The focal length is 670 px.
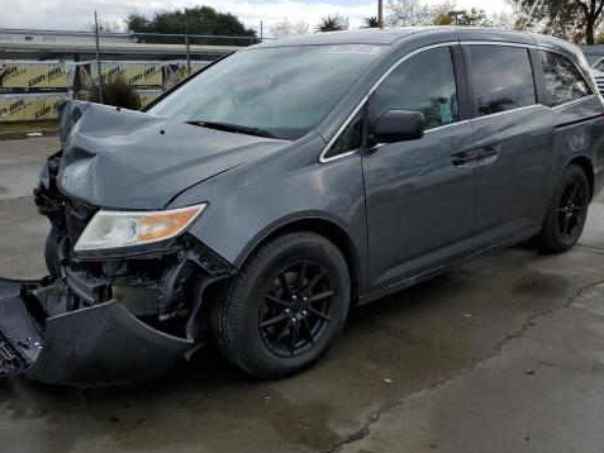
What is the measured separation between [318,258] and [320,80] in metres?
1.13

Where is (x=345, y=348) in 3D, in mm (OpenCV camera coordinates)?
(249, 710, 3900)

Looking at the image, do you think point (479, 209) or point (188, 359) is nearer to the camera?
point (188, 359)

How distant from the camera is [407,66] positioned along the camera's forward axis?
399 cm

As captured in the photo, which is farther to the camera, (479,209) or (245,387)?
(479,209)

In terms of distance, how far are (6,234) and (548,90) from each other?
493 centimetres

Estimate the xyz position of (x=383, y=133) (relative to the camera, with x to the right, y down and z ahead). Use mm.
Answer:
(431, -497, 3572)

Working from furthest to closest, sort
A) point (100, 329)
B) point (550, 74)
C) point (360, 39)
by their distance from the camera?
1. point (550, 74)
2. point (360, 39)
3. point (100, 329)

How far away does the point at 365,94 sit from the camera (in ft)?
12.1

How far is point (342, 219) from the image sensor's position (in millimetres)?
3497

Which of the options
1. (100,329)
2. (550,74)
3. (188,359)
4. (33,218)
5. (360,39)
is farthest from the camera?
(33,218)

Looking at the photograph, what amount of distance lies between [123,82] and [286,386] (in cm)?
1646

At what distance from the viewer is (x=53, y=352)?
9.39 feet

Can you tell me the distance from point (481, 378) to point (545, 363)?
17.5 inches

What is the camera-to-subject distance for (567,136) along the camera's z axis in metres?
5.21

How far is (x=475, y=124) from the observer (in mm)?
4342

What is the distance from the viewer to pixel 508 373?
363 centimetres

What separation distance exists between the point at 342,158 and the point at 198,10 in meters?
52.2

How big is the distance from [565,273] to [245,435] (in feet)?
10.8

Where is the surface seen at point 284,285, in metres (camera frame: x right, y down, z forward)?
(-0.09, 0.30, 3.38)

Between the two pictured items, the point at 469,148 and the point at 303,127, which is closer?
the point at 303,127

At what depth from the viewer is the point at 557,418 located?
10.5 feet

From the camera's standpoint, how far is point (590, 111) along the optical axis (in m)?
5.56
